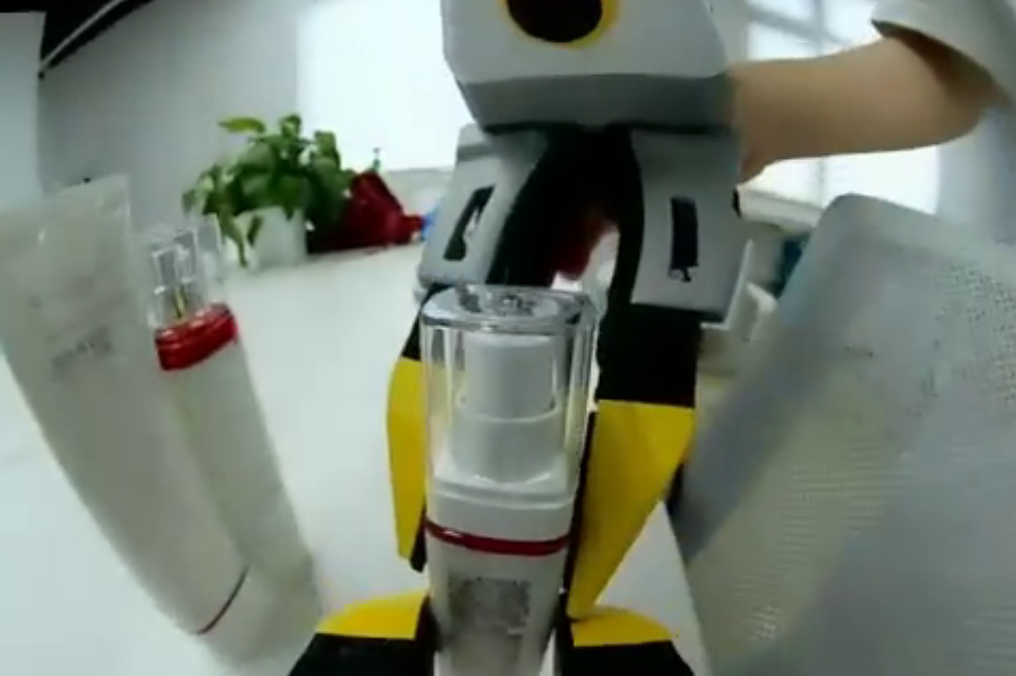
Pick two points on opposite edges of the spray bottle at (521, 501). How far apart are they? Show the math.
Physical span ~ 2.7 cm
Edges: (426, 501), (574, 501)
Span in the image = 574 - 426 = 148 px
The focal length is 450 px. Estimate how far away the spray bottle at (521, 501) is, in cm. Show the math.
Depth = focal length * physical span / span in the image = 450 * 2.7 / 148 = 8.2 cm
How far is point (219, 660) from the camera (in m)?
0.147
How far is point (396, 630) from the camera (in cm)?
8.8
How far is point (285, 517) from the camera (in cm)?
19.4
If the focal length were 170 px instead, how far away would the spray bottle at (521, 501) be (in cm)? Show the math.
Depth = focal length * physical span / span in the image = 170 * 2.7 / 148 = 3.1 cm
